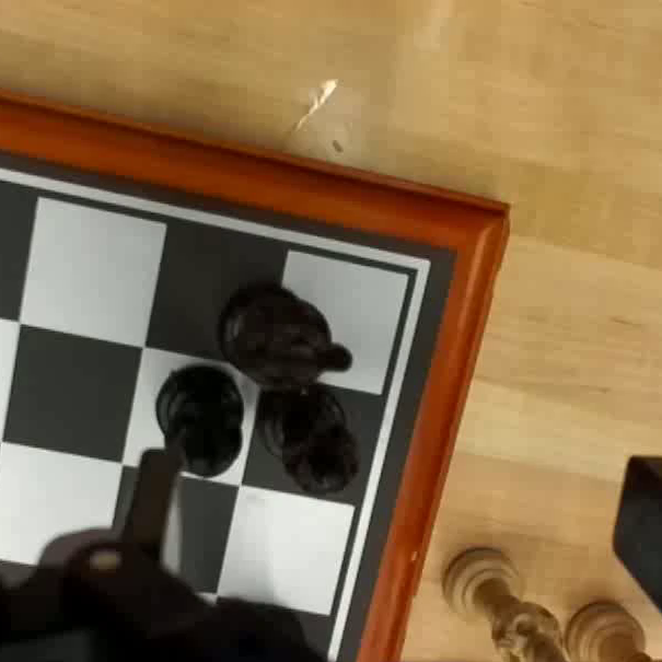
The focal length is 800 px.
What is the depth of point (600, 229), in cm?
28.3
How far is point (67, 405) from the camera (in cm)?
25.9
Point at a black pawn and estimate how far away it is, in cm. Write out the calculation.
Location: (278, 346)
Endpoints: (255, 381), (310, 304)
Span in pixels = sqrt((310 - 255)^2 + (381 - 304)^2) = 95 px
True span ≈ 2.6 cm
Distance from the camera = focal length * true span / span in pixels = 800 * 2.6 / 95 = 21.9 cm
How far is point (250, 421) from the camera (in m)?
0.263
